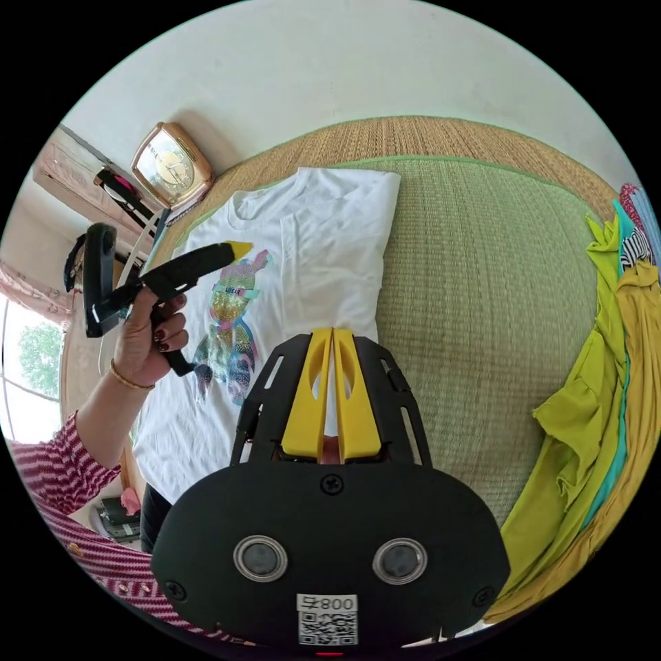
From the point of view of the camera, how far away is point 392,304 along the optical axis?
21.3 cm

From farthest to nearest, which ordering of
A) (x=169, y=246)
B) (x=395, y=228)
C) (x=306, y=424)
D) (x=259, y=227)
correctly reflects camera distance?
(x=169, y=246) > (x=259, y=227) > (x=395, y=228) > (x=306, y=424)

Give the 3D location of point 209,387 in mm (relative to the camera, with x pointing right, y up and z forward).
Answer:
(-200, -87, 269)

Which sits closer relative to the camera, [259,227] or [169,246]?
[259,227]

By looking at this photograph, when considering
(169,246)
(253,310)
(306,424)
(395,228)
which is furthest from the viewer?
(169,246)

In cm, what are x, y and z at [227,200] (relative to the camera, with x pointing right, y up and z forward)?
(-31.7, 40.2, 44.8)

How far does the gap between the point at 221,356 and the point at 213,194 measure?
0.662 meters

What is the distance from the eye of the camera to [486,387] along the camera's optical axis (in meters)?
0.155

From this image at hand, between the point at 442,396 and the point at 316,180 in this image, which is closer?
the point at 442,396

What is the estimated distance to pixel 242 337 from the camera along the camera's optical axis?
0.272 meters

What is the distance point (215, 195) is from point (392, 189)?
2.089 ft

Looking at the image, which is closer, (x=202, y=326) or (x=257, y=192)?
(x=202, y=326)

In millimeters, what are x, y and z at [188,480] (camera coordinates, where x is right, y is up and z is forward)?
(-266, -267, 231)

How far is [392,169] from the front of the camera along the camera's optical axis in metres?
0.264

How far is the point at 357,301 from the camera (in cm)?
22.6

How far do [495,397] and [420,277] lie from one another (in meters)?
0.157

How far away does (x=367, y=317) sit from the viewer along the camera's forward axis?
0.216 m

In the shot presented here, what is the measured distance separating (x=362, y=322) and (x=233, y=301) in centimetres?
23.1

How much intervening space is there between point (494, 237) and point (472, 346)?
0.157m

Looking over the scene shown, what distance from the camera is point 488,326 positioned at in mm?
168

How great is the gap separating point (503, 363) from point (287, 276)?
29.9 centimetres

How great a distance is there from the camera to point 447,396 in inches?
6.62

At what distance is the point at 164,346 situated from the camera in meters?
0.173
